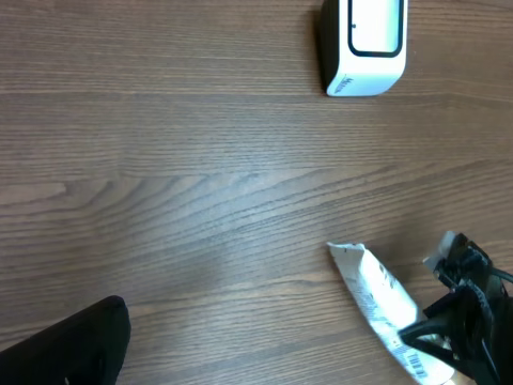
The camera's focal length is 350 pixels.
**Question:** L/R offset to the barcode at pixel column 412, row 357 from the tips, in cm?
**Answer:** It comes to 12.2 centimetres to the right.

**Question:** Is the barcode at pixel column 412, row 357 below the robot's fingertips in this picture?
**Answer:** Yes.

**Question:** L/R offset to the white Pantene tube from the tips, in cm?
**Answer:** It comes to 8.7 centimetres to the right.

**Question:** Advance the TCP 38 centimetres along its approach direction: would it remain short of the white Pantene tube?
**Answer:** no

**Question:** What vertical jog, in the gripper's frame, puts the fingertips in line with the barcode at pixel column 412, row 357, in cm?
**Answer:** 27.1 centimetres down.

